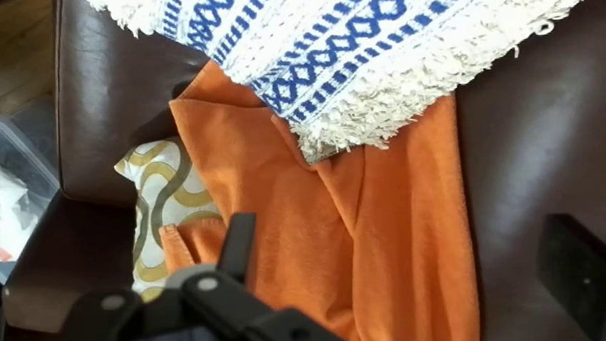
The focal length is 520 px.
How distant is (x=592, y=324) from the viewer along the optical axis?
13.3cm

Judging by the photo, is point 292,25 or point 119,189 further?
point 119,189

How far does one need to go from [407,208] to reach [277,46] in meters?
0.282

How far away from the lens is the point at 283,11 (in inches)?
22.41

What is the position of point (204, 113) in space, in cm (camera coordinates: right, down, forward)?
(-15.1, -8.8, 80.4)

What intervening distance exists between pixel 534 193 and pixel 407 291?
20.2cm

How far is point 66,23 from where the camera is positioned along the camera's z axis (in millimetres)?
817

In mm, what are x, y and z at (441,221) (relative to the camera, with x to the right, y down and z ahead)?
(179, 67, 683)

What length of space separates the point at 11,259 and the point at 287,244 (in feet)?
2.690

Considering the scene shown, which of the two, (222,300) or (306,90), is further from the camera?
(306,90)

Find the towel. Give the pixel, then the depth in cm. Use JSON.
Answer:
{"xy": [406, 257], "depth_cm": 70.1}

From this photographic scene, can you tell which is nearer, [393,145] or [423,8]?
[423,8]

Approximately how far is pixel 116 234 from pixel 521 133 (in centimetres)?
68.5

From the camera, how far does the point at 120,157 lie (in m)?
0.909

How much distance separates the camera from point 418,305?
0.688 metres

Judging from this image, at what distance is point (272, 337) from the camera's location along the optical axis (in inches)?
3.52

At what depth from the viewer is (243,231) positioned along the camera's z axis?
0.141 metres

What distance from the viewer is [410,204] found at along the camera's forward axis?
0.720 meters
